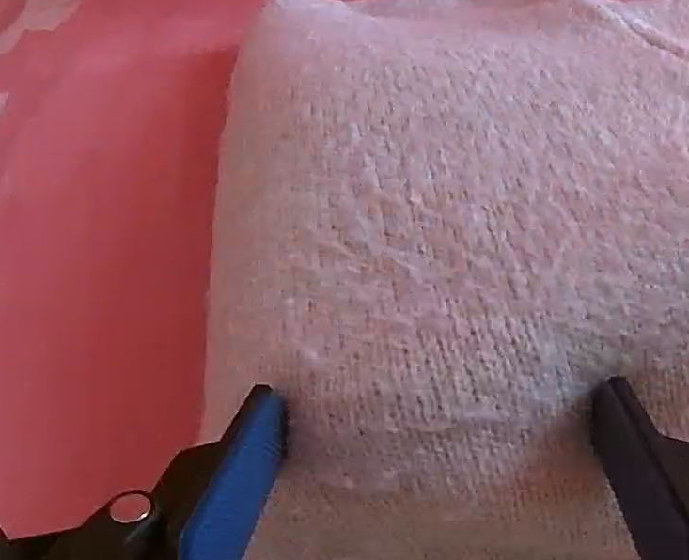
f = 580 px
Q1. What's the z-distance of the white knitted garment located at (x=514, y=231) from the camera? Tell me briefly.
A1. 5.2 in or so.

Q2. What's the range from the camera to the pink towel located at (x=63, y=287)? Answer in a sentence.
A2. It's 9.1 in away.

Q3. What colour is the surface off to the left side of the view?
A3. Pinkish red

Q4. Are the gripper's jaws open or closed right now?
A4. Open

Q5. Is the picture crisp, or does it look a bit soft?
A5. It looks a bit soft and grainy, though the fabric's texture can still be made out.

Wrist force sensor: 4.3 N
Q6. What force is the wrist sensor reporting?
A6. The wrist sensor is reporting a force of 4.3 N.

